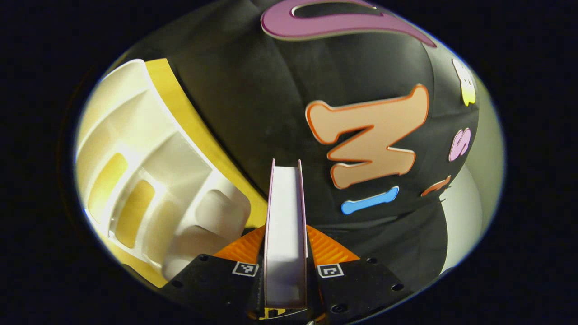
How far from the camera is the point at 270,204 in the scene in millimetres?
121

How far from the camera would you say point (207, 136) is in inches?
11.28

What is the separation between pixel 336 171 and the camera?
0.921 ft

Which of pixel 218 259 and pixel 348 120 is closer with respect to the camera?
pixel 218 259

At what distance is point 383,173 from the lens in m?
0.261

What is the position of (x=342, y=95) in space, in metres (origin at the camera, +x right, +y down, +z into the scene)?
(0.082, -0.121, 0.187)

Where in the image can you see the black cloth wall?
(253, 99)

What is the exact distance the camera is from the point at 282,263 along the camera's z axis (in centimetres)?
7.8

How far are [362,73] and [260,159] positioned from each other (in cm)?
27.2

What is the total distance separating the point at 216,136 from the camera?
293 millimetres

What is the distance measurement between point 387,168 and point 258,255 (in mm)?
290

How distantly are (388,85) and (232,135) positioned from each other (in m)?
0.307

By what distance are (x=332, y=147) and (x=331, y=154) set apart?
0.66 inches

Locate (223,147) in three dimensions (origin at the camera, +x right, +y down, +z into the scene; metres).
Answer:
(-0.155, -0.046, 0.315)

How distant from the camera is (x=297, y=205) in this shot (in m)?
0.121

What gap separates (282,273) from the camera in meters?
0.070

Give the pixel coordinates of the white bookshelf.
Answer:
(149, 180)

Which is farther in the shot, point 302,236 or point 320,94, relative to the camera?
point 320,94

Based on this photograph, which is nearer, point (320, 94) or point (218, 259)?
point (218, 259)
